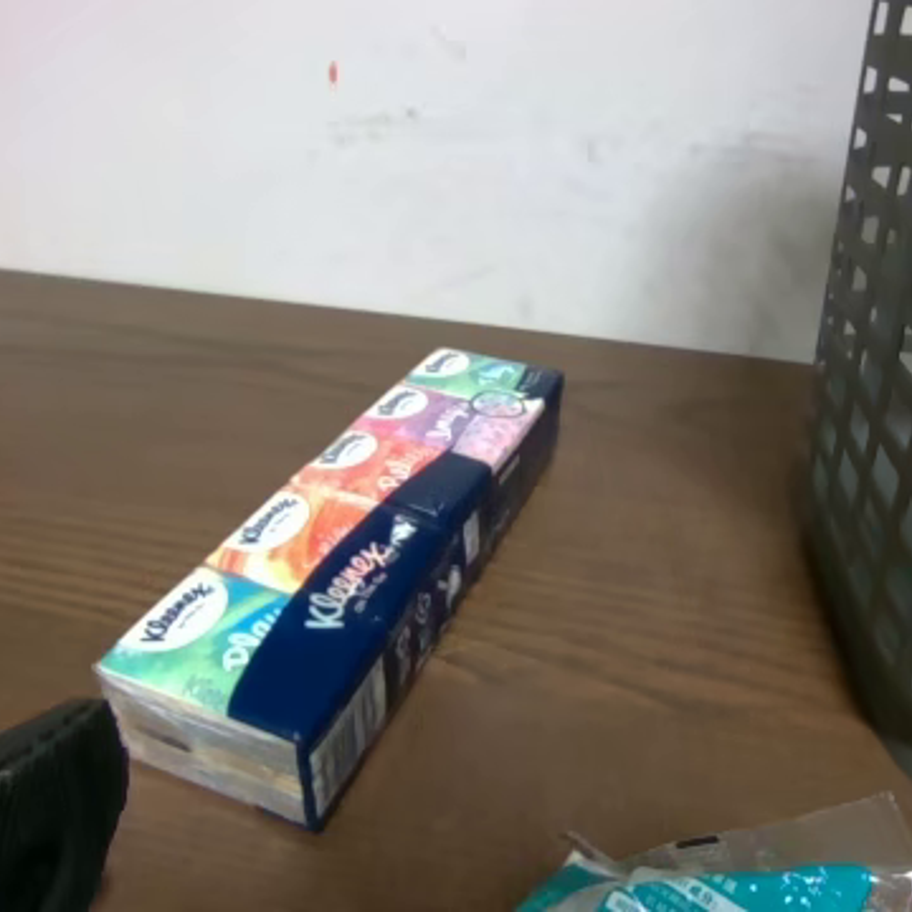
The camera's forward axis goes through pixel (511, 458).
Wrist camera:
Question: Relative to the point where the closed fingertips meet, find the position of the pale green packet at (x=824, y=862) along the camera axes x right, y down, z forward. Give the answer in m.
Answer: [0.070, 0.056, 0.086]

